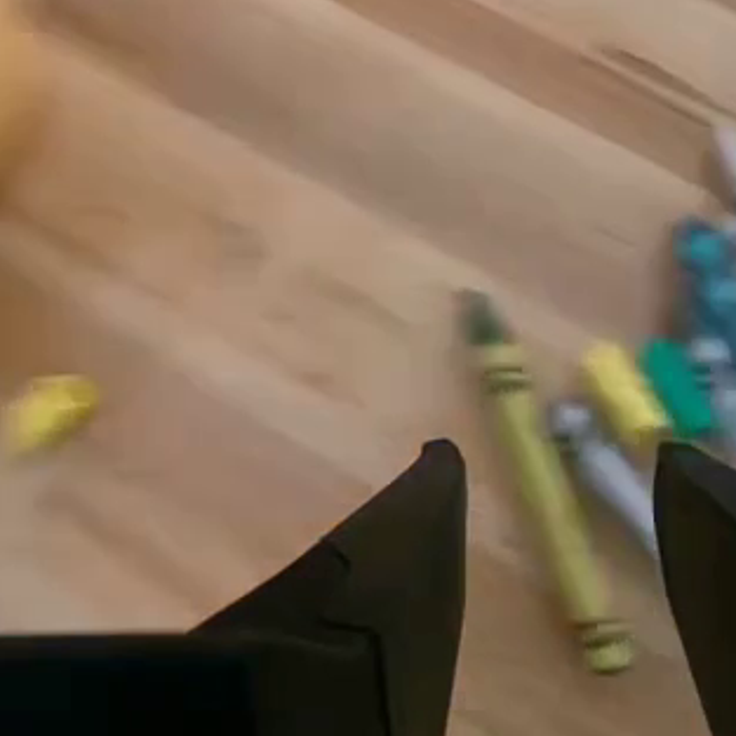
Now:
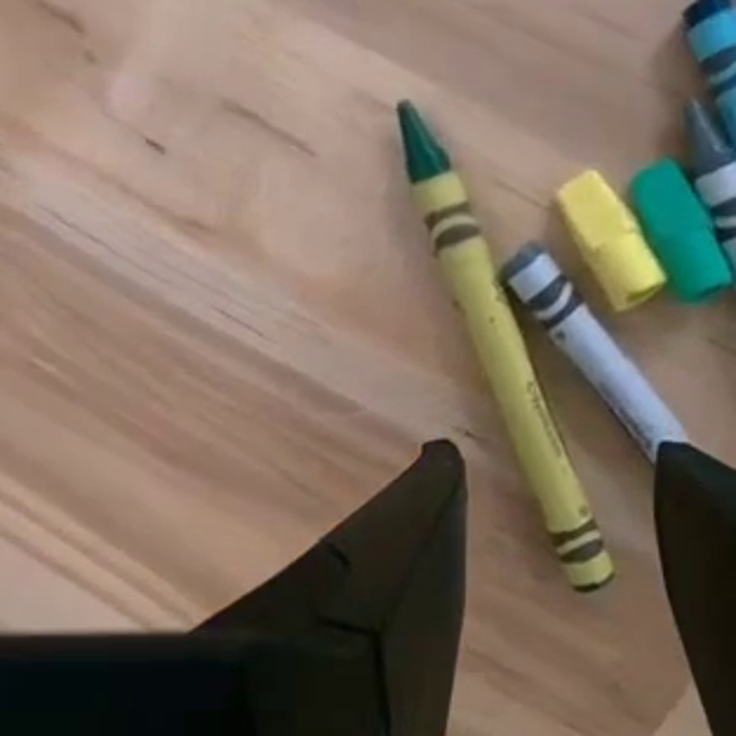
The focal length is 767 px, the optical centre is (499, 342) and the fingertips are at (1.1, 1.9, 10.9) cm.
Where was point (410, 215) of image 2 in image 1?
[472, 372]
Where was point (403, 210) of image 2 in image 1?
[467, 368]
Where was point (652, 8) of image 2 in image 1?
[647, 227]
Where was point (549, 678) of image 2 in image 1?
out of view
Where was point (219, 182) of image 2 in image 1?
[331, 345]
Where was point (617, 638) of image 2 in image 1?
[635, 720]
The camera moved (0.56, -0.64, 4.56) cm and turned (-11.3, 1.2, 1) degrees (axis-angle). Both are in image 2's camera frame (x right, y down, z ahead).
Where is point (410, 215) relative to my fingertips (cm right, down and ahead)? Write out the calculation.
In image 1: (472, 372)
Lens distortion: small
With the camera's turn undone = (472, 372) rotated by (11.3, -1.2, -1) degrees = (455, 220)
Disparity in x = 455 − 410 = 45 px
Pixels from centre = 455 − 499 = -44 px
Depth = (focal length × move right − pixels from centre × move ahead) / disparity = (767 × 0.56 − (-44) × 4.56) / 45 = (429.52 − (-200.64)) / 45 = 630.16 / 45 = 14.0 cm
Right of the camera = (x − centre x) × depth / focal length = (410 − 499) × 14.0 / 767 = -1.6 cm
Down from the camera = (y − centre y) × depth / focal length = (215 − 342) × 14.0 / 767 = -2.3 cm
Offset = (right, down, depth) − fingertips = (-1.6, -2.3, 14.0) − (1.1, 1.9, 10.9) = (-2.7, -4.2, 3.1) cm
Is that point where the fingertips would close? no
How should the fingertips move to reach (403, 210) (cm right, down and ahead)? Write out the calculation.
In image 1: (467, 368)
Lens distortion: small
With the camera's turn undone = (467, 368) rotated by (11.3, -1.2, -1) degrees = (449, 216)
Disparity in x = 449 − 403 = 46 px
Pixels from centre = 449 − 499 = -50 px
Depth = (focal length × move right − pixels from centre × move ahead) / disparity = (767 × 0.56 − (-50) × 4.56) / 46 = (429.52 − (-228)) / 46 = 657.52 / 46 = 14.3 cm
Right of the camera = (x − centre x) × depth / focal length = (403 − 499) × 14.3 / 767 = -1.8 cm
Down from the camera = (y − centre y) × depth / focal length = (210 − 342) × 14.3 / 767 = -2.5 cm
Offset = (right, down, depth) − fingertips = (-1.8, -2.5, 14.3) − (1.1, 1.9, 10.9) = (-2.9, -4.4, 3.4) cm
Is that point where the fingertips would close? no
